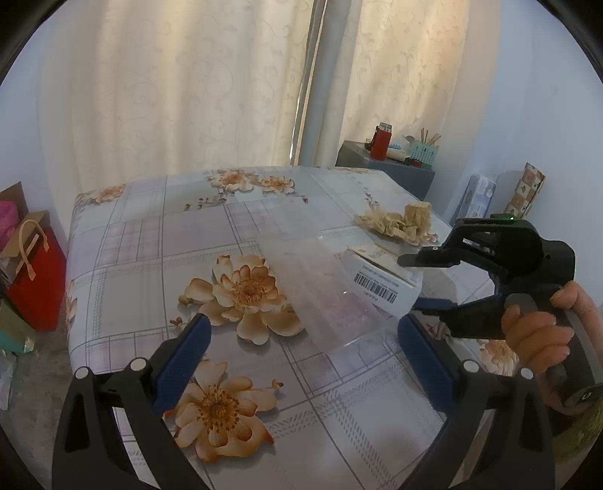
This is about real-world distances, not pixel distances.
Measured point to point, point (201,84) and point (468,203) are 157.3 centimeters apart.
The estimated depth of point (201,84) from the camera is 63.4 centimeters.
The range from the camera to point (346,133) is 113.3 centimeters.
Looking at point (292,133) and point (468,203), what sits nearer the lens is point (292,133).
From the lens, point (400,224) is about 34.5 centimeters away.
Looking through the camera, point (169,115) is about 66.3 centimeters away.
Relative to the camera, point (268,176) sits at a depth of 44.4 centimeters.
